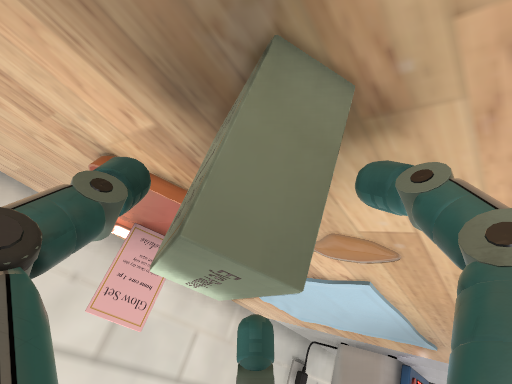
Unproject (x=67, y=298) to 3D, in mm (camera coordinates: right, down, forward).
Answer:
(-299, 169, 497)

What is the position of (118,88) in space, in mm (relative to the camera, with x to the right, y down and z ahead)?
(-83, -62, 188)

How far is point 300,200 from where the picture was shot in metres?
0.10

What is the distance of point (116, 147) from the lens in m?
0.26

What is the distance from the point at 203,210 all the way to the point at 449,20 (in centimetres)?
9.8

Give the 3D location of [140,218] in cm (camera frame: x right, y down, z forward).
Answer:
(-15.0, 3.4, 40.6)

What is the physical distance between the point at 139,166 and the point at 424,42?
0.11 meters

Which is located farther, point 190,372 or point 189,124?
point 190,372

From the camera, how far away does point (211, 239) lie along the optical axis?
0.09m

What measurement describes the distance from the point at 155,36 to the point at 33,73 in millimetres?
115

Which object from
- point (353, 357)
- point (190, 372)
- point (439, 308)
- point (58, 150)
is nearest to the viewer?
point (58, 150)

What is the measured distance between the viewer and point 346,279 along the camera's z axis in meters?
0.35

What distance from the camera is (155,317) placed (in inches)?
24.11

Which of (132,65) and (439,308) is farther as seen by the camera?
(439,308)

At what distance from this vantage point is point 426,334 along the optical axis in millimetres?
442

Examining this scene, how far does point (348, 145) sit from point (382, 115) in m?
0.03

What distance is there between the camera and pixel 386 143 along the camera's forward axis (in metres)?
0.15

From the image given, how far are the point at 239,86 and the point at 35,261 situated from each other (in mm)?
115

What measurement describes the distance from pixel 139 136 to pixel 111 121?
21 mm

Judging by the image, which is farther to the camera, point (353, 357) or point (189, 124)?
point (353, 357)

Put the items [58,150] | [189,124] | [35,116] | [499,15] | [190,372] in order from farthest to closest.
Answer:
[190,372] → [58,150] → [35,116] → [189,124] → [499,15]

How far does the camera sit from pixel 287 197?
10.0 cm

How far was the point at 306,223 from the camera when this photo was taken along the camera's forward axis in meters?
0.10
